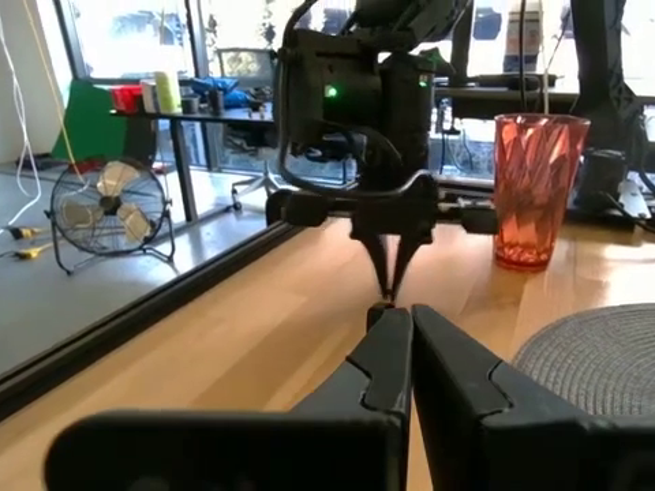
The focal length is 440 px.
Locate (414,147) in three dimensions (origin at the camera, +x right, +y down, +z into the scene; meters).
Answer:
(0.066, -0.074, 0.332)

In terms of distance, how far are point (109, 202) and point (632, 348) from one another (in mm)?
3050

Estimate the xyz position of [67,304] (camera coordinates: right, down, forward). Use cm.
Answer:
(-135.6, 31.2, 240.9)

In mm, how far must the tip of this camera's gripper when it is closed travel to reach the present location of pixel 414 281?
362

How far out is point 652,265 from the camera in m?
0.463

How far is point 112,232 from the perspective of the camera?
2937mm

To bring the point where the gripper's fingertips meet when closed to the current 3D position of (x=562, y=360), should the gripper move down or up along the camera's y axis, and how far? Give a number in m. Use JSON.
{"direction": "down", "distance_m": 0.067}

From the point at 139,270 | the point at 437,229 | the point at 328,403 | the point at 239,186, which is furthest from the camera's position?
the point at 239,186

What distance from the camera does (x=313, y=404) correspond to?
62mm

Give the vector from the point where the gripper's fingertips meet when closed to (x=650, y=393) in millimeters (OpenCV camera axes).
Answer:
(200, 80, 171)

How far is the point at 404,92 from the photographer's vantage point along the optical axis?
332 mm

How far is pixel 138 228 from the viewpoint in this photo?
2.944 metres

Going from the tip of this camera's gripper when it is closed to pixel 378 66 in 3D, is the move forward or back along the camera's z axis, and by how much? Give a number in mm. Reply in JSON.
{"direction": "forward", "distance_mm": 223}

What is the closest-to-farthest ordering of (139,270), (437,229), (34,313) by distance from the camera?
(437,229), (34,313), (139,270)

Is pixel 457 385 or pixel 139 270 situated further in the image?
pixel 139 270

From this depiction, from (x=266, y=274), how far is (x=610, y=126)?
47.0 cm

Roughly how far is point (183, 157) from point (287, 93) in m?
2.885

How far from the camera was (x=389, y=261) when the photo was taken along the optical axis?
0.415 meters

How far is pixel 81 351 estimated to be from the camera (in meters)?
0.361

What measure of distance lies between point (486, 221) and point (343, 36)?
179 millimetres

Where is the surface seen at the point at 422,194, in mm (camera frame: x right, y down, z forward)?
(74, -40, 339)

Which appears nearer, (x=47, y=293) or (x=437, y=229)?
(x=437, y=229)

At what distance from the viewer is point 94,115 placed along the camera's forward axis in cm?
340.4

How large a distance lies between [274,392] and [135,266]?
2780mm

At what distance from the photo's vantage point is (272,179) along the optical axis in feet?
11.874

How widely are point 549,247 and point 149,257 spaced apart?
2.878 m

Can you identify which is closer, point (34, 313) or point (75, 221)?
point (34, 313)
